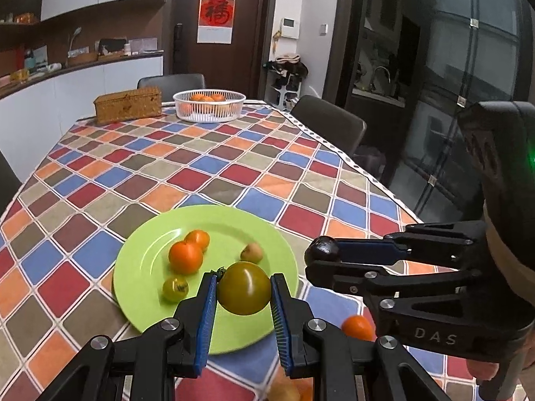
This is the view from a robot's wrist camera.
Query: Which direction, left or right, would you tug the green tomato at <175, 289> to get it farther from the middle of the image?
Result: left
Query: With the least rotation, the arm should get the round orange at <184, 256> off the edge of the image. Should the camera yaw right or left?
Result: right
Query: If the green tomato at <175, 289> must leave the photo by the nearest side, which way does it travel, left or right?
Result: left
